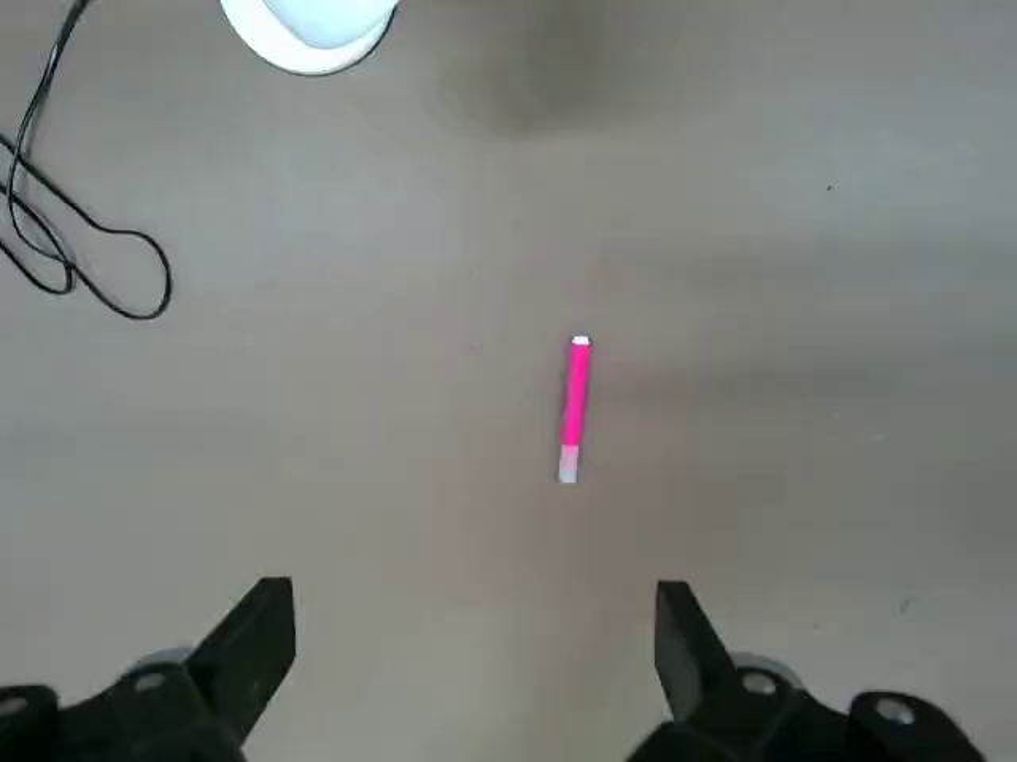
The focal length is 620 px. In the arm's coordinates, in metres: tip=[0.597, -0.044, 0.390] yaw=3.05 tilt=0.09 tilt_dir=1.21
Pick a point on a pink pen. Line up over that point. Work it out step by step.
Pink pen: at (580, 353)
Spot straight below the gripper: (520, 351)
Error right in the image ≈ 0.052 m
Error up in the image ≈ 0.000 m
Image right, in the arm's axes = (cos(yaw), sin(yaw)) = (cos(3.05), sin(3.05)) = (-0.996, 0.091)
Image up, in the arm's axes = (-sin(yaw), cos(yaw)) = (-0.091, -0.996)
Move = error right × image right + error up × image up = 0.052 × (-0.996, 0.091) + 0.000 × (-0.091, -0.996) = (-0.052, 0.005) m
Goal = tip + move = (0.597, -0.044) + (-0.052, 0.005) = (0.545, -0.039) m
Distance to move = √((-0.052)² + 0.005²) = 0.052 m
Lined up before moving (within 0.02 m)? 0.052 ≥ 0.02, so no
